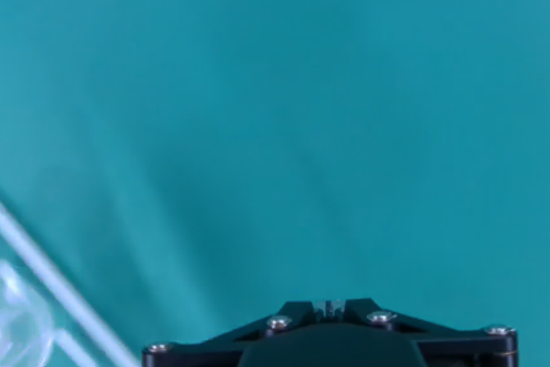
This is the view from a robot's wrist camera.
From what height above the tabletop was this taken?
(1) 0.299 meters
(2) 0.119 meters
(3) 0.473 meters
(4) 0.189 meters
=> (3)
